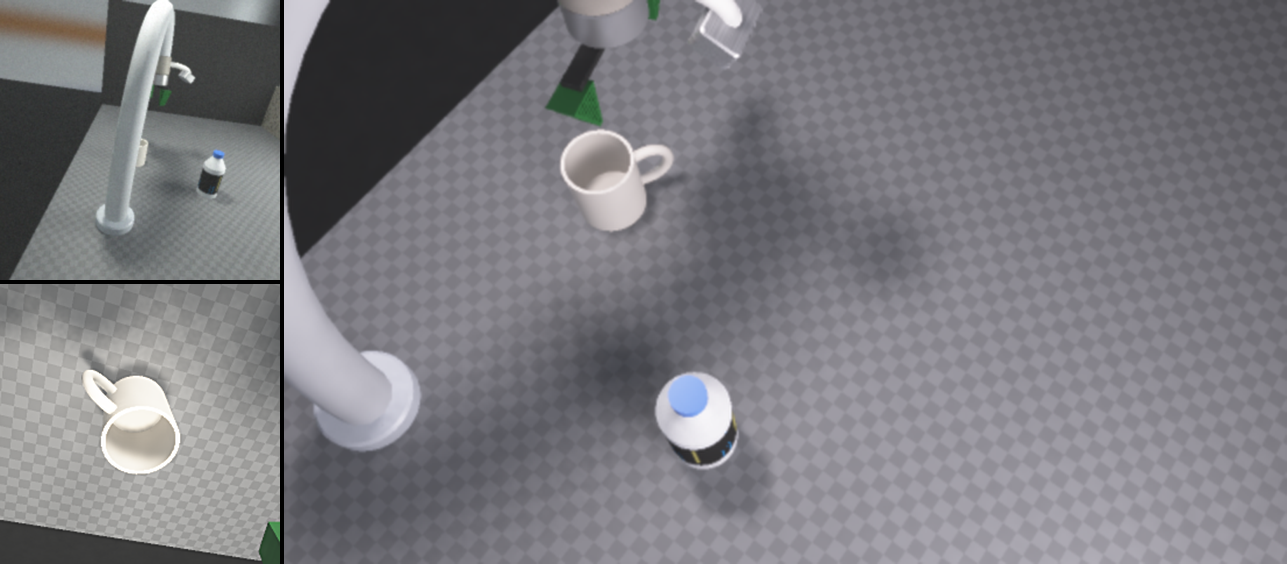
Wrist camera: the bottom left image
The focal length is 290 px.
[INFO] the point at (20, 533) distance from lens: 63.3 inches.
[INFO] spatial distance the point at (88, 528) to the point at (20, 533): 56.3 inches.
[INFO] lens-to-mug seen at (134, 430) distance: 13.1 inches.
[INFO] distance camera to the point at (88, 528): 15.9 inches.
